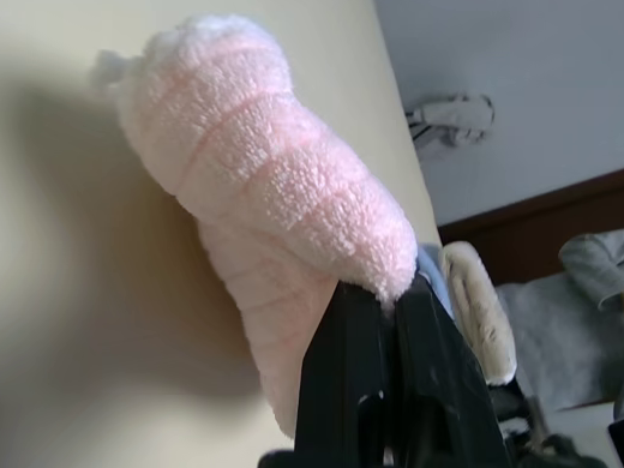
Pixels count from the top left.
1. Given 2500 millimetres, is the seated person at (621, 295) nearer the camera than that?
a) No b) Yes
b
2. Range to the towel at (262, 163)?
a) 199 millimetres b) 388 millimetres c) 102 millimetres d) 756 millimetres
c
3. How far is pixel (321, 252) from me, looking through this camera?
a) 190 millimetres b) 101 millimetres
b
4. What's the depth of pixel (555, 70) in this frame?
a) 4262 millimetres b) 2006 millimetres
b
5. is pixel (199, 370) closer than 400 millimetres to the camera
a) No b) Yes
b
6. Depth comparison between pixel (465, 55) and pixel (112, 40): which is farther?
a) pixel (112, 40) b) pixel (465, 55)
b
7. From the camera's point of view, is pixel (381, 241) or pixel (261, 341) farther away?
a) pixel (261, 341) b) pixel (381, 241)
a
